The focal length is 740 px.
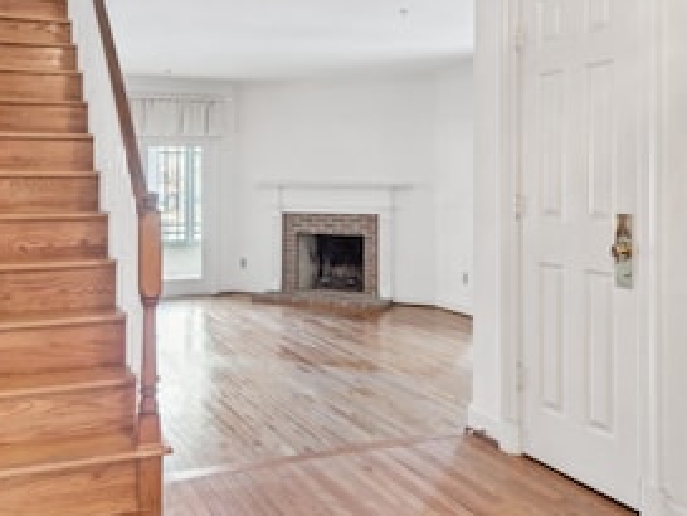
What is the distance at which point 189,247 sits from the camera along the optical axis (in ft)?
27.4

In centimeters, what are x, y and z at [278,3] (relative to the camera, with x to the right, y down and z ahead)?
(-43, -167, 466)

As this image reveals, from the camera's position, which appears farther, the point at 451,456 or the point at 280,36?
the point at 280,36

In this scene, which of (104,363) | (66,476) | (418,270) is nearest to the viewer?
(66,476)

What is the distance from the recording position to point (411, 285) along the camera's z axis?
785 centimetres

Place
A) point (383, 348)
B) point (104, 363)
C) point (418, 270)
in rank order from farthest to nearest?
point (418, 270)
point (383, 348)
point (104, 363)

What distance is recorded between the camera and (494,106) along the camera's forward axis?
3.26 metres

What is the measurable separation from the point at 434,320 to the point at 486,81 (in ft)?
12.3

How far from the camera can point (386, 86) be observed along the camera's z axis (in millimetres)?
7904

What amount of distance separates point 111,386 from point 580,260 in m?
1.86

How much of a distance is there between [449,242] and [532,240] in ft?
14.4

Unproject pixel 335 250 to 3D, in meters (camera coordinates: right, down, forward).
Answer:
(-0.11, -0.11, 8.50)

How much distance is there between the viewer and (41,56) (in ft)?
13.2

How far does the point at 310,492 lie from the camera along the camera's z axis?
2885mm

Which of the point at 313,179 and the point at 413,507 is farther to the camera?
the point at 313,179

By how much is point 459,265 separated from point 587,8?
185 inches

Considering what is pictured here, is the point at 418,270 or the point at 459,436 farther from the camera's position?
the point at 418,270

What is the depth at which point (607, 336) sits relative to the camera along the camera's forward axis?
9.20 ft

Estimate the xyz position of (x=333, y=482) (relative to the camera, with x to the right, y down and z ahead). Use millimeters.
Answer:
(-50, 865, 2982)

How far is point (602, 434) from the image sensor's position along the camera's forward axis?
286cm

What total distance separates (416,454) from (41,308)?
5.66 feet

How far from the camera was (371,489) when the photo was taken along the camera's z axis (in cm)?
292

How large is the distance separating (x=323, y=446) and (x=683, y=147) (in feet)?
6.32
